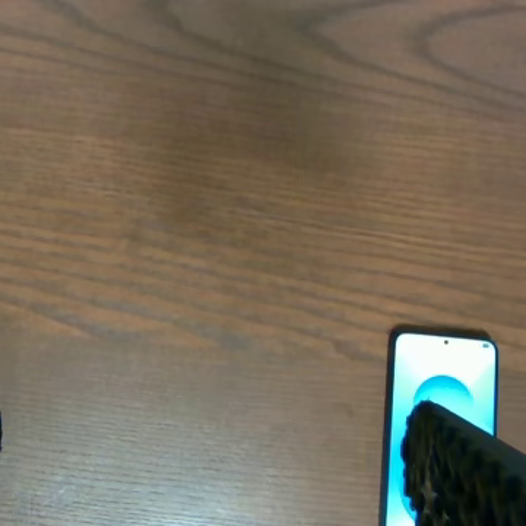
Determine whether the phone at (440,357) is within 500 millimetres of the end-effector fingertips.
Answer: Yep
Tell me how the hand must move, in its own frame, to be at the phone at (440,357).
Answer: Right by 165 millimetres, down by 129 millimetres, forward by 194 millimetres
